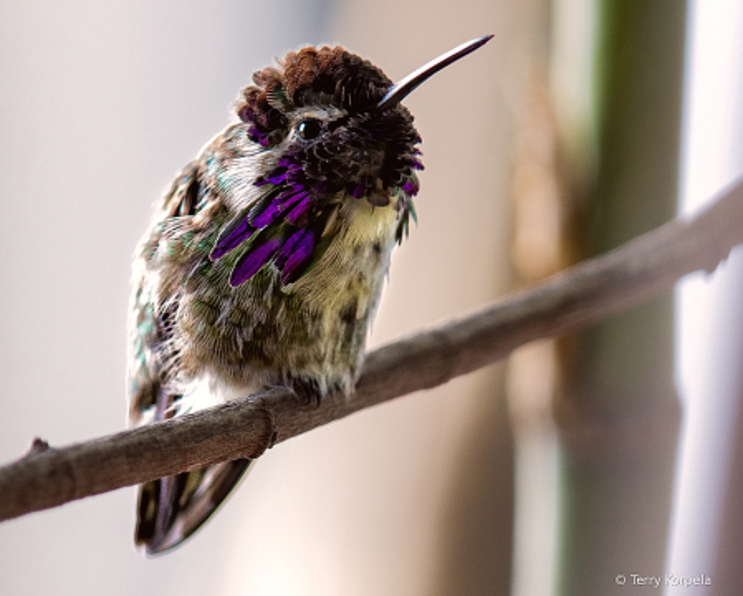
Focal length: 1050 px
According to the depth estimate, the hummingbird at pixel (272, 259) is 13.1 centimetres from the camera.
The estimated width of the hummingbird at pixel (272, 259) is 3.0 centimetres.
